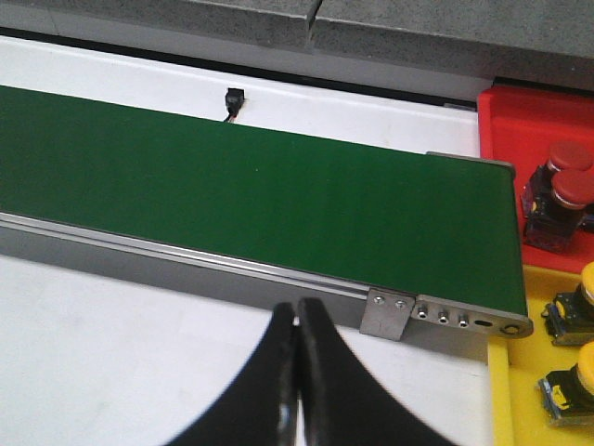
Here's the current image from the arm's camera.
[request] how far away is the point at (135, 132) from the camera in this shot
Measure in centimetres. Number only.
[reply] 43.1
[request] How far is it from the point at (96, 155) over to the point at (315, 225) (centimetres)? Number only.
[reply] 20.8
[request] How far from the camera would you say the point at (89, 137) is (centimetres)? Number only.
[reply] 42.7
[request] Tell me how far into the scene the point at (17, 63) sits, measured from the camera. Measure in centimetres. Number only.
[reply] 62.1
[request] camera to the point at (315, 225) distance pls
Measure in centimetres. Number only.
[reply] 36.4
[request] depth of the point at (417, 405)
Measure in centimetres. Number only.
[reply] 34.5
